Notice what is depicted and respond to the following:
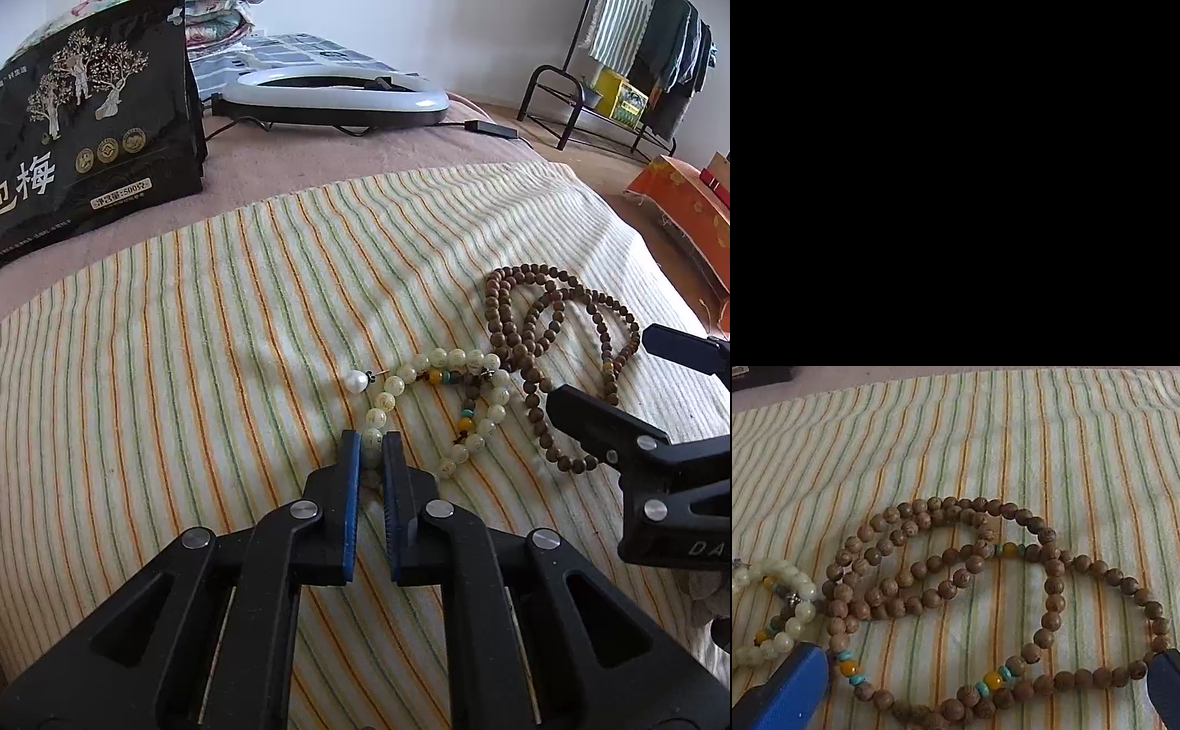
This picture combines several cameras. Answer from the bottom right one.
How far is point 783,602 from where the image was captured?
0.143m

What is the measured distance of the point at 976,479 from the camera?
16.6cm

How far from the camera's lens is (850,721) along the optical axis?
11.4cm

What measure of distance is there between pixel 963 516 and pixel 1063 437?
0.068m

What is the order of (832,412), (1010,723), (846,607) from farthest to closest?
(832,412) > (846,607) > (1010,723)

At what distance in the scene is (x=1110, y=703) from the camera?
109 mm

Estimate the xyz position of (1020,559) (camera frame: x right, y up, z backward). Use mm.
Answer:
(24, -4, -143)

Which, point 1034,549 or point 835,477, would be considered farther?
point 835,477

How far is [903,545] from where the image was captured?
14.9 cm

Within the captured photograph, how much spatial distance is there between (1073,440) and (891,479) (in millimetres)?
87

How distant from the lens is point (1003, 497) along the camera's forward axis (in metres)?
0.159

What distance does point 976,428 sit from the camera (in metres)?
0.188

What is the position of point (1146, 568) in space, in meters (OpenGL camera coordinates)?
(0.071, -0.008, -0.133)

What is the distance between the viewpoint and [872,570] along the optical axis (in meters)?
0.145

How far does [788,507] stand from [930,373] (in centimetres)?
13.2

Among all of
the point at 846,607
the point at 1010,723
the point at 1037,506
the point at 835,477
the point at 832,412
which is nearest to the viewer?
the point at 1010,723

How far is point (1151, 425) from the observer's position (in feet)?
0.576

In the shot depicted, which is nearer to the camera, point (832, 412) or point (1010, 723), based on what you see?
point (1010, 723)

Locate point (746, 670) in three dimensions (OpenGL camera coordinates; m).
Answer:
(-0.081, -0.047, -0.128)

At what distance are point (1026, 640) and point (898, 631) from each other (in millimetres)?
44

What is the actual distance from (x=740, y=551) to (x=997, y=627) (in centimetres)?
12.0

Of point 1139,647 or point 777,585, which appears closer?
point 1139,647
